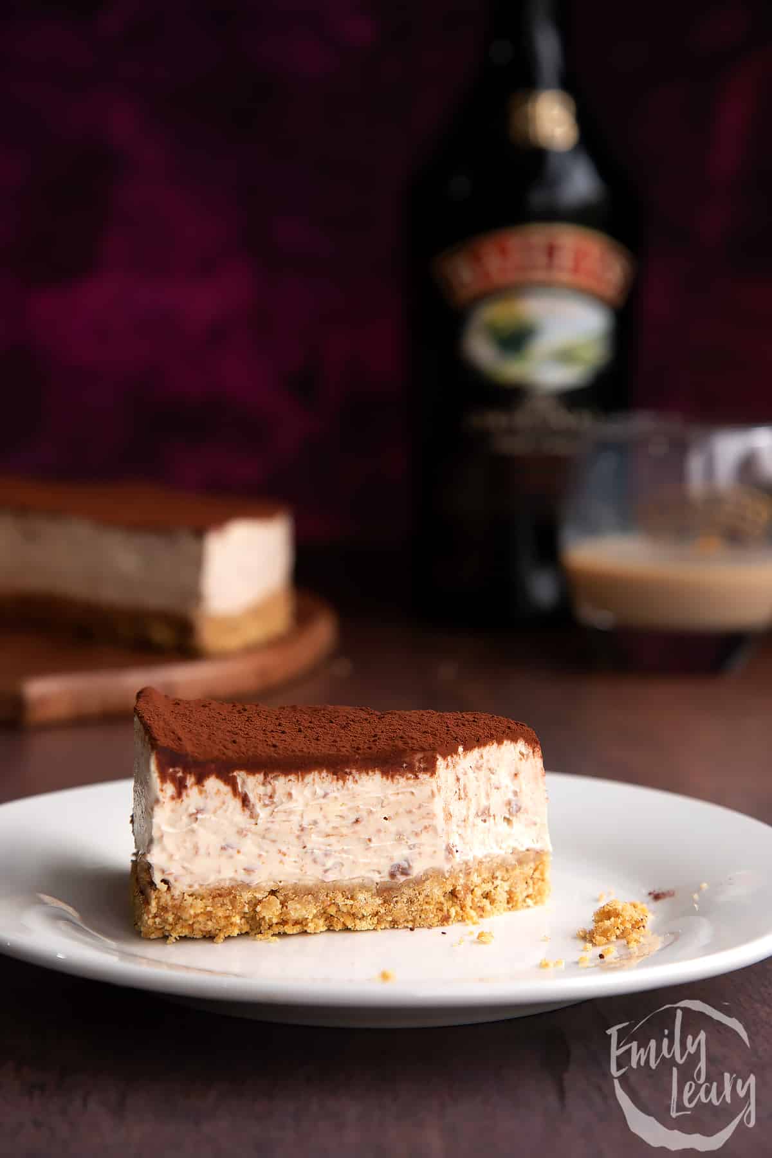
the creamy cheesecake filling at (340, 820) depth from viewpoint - 53 centimetres.
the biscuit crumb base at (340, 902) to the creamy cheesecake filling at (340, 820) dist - 2 centimetres.
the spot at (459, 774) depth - 55 centimetres.
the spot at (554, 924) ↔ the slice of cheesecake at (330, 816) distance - 6 centimetres.
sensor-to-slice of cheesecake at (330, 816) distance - 53 centimetres.
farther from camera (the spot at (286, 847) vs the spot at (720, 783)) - The spot at (720, 783).
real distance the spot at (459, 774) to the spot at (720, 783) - 17 centimetres.
